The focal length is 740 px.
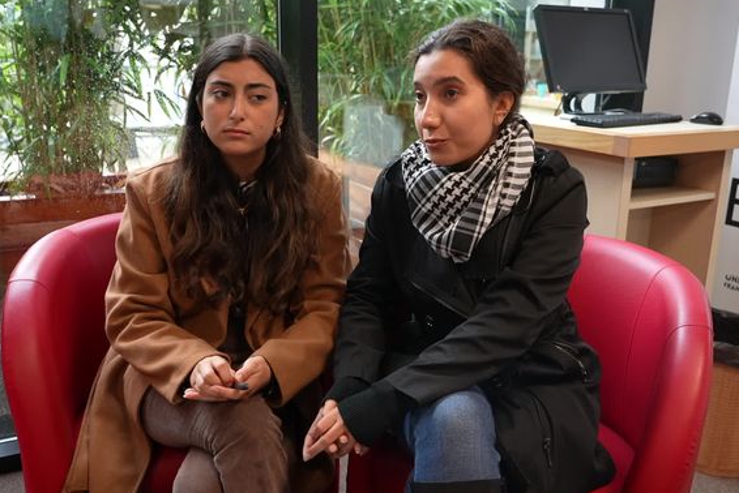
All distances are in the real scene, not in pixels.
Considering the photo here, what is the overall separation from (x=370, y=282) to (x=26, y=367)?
64 cm

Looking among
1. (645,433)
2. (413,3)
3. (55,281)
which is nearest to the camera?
(645,433)

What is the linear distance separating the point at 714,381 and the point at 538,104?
122 cm

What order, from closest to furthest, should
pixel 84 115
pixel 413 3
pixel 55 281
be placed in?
pixel 55 281, pixel 84 115, pixel 413 3

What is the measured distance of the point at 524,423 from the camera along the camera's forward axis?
1.17m

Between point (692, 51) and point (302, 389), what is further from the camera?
point (692, 51)

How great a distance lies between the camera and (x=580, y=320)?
1507mm

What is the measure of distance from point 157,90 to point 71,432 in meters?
1.12

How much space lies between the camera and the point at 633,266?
1435mm

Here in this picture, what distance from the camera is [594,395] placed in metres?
1.28

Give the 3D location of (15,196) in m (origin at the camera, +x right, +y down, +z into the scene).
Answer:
(-0.97, -0.14, 2.02)

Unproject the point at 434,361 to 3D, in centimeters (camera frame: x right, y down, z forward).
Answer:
(11, 19, 121)

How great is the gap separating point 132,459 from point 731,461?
1605mm

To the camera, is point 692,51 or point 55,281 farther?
point 692,51

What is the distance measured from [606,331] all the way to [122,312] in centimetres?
93

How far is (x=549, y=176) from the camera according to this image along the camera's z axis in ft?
4.22

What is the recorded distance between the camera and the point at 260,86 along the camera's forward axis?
4.62ft

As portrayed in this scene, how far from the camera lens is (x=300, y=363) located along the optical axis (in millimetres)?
1350

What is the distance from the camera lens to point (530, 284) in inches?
48.4

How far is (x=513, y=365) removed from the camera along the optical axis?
49.8 inches

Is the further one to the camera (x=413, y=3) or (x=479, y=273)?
(x=413, y=3)

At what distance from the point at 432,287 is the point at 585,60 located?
1446 mm

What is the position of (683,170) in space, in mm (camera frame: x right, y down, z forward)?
(1076, -262, 2529)
